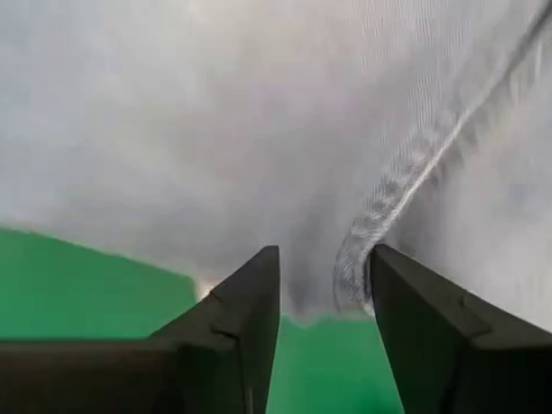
> Is pixel (321, 343) or pixel (220, 300) the nearer one? Reply in plain English.
Pixel (220, 300) sits closer.
> Depth reading at pixel (220, 316) (inches)? Reply in plain English.
Approximately 2.6 inches.
> need distance pixel (66, 327) to pixel (321, 343)
Report lengths in inches. Reply in plain English.
That's roughly 4.5 inches.
> Pixel (45, 261) is how far from the camera (inches)? Reply in plain English.
I'd say 6.1 inches.
